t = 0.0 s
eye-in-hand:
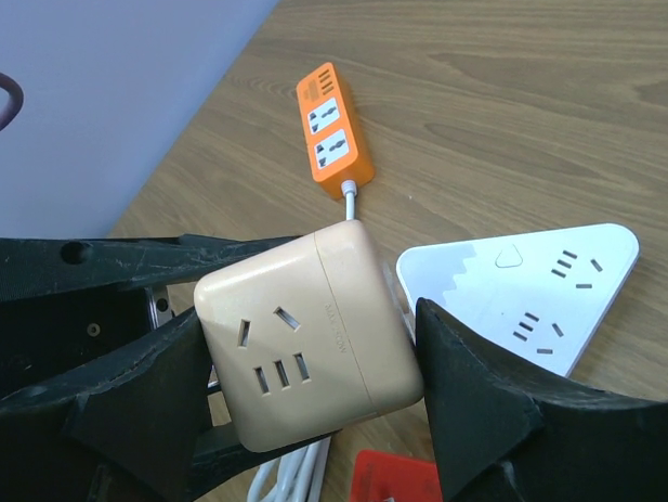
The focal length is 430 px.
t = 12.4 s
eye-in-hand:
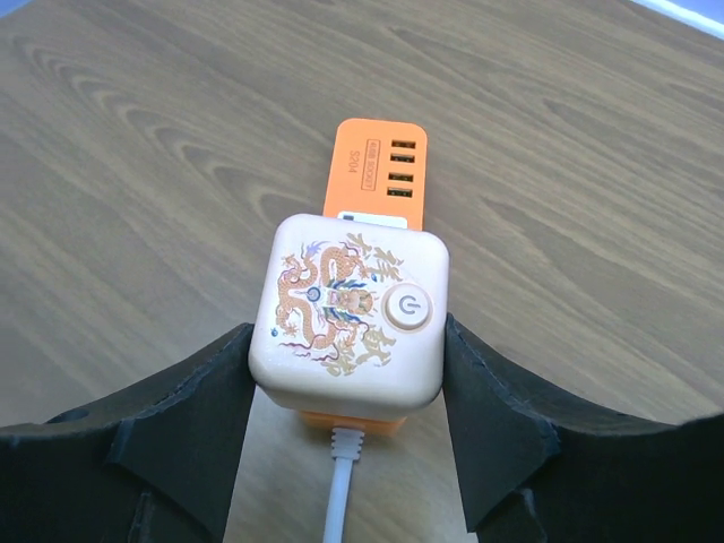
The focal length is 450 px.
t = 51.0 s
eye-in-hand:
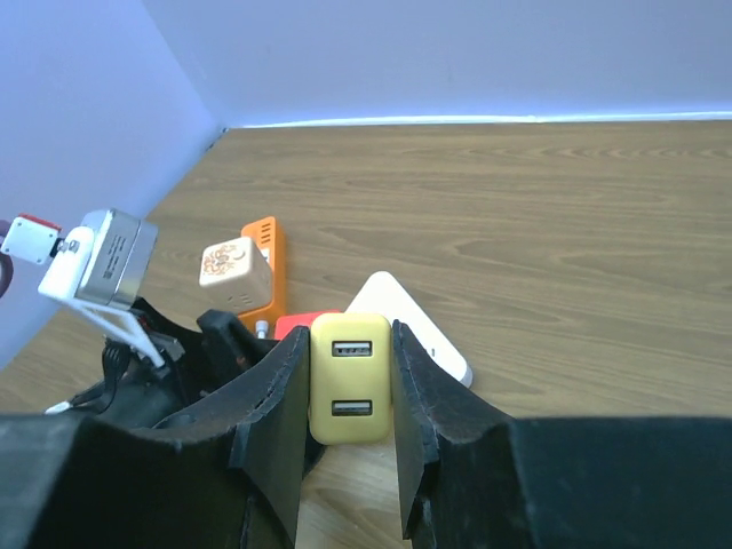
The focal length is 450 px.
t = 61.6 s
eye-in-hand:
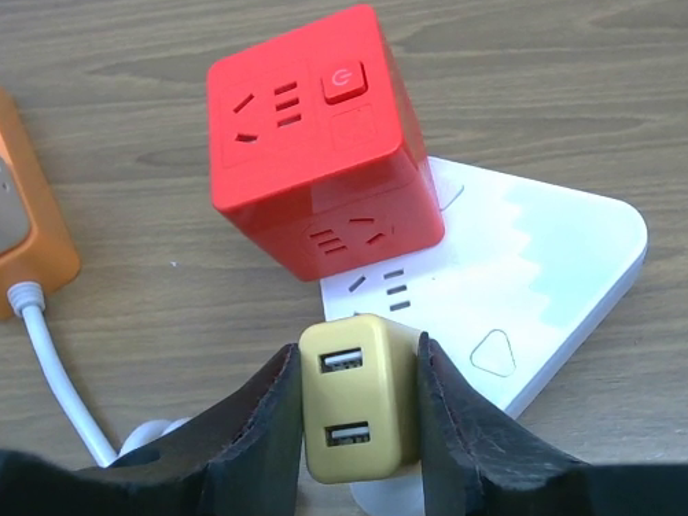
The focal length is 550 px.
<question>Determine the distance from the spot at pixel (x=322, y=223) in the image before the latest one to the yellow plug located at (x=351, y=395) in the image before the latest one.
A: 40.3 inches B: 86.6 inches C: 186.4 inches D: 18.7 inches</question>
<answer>D</answer>
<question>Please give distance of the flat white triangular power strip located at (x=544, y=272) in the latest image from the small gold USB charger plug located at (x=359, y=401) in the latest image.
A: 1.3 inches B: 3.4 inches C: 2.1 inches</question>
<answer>B</answer>
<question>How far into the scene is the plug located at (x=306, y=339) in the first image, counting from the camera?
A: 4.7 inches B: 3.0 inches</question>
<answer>A</answer>
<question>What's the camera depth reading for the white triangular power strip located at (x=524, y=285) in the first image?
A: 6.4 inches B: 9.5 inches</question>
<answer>B</answer>
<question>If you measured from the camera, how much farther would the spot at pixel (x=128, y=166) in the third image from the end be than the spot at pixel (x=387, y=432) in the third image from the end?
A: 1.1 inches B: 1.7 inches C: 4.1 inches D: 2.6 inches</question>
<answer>D</answer>
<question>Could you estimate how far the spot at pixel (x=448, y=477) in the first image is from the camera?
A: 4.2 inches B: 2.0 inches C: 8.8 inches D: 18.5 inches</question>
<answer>A</answer>
